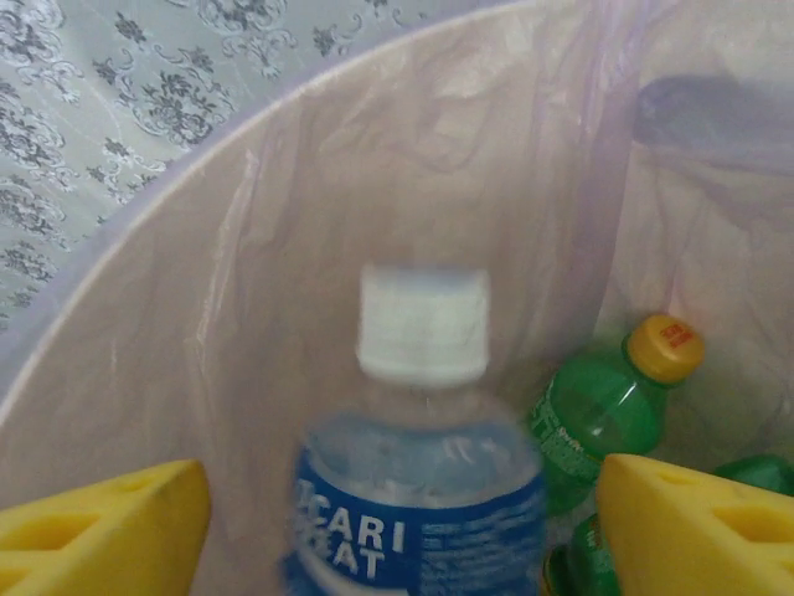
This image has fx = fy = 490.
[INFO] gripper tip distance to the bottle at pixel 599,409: 15.8 cm
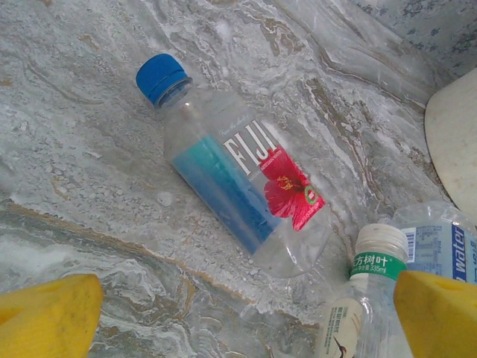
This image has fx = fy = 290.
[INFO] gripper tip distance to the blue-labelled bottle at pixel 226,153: 9.2 cm
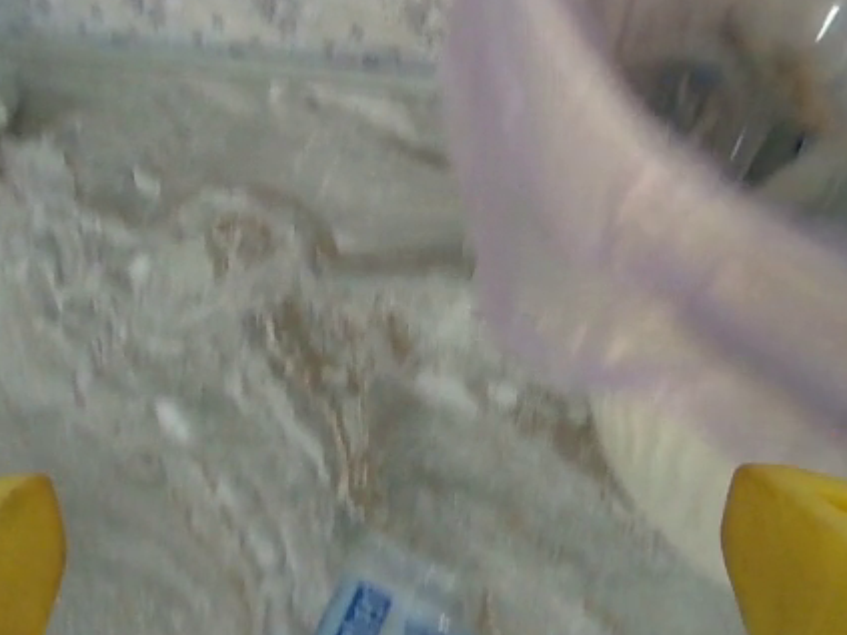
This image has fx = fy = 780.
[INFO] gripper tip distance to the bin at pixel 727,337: 7.3 cm
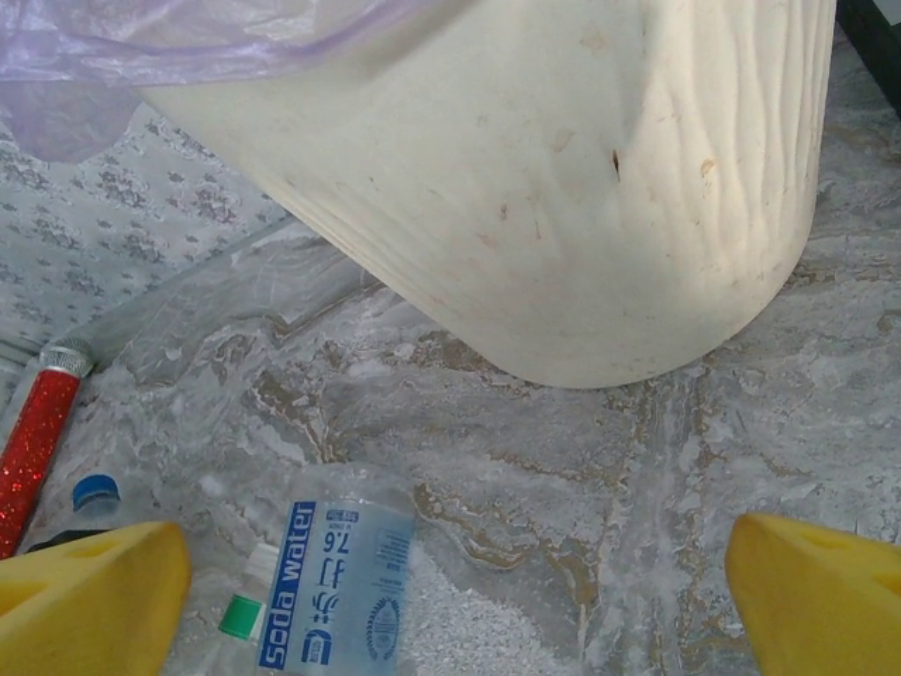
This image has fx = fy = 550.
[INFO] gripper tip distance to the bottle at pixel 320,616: 18.9 cm
